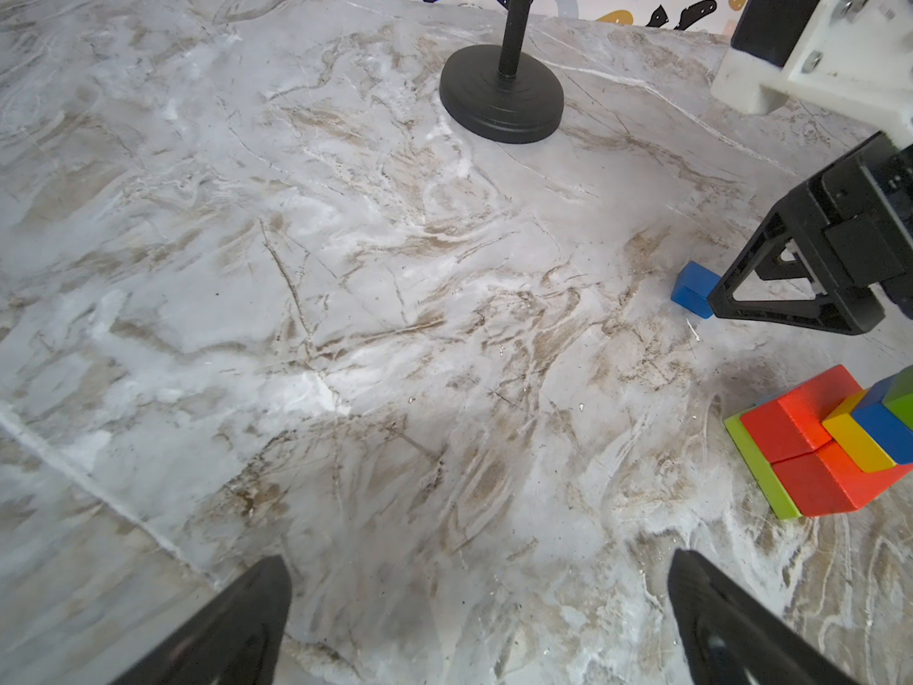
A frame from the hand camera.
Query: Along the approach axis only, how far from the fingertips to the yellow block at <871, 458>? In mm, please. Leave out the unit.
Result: 89
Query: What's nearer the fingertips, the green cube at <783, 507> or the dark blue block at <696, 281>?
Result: green cube
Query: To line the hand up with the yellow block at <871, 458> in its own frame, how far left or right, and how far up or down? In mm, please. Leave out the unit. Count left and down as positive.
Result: [-197, 39]
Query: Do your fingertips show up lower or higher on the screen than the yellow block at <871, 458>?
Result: lower
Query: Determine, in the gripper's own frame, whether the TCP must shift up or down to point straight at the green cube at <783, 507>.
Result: down
